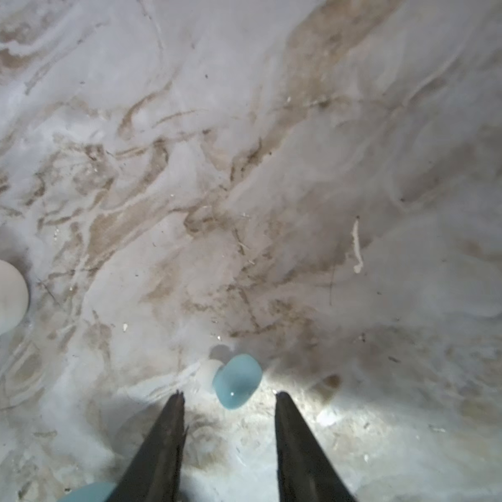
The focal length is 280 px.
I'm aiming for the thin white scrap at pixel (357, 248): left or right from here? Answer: Pretty sure it's right.
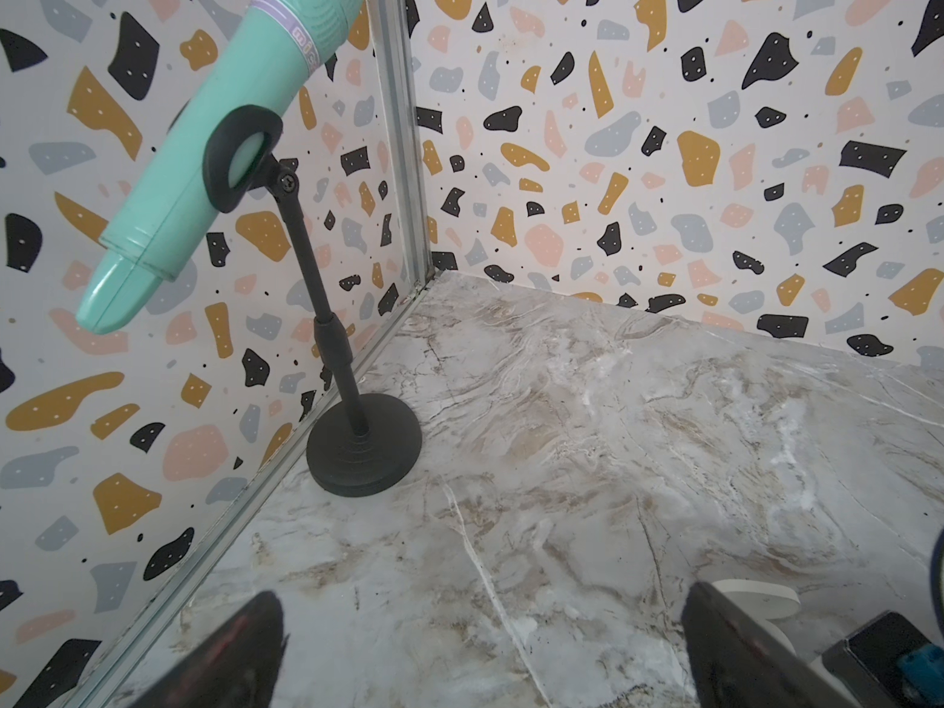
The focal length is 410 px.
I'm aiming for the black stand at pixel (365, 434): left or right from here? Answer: Pretty sure it's left.
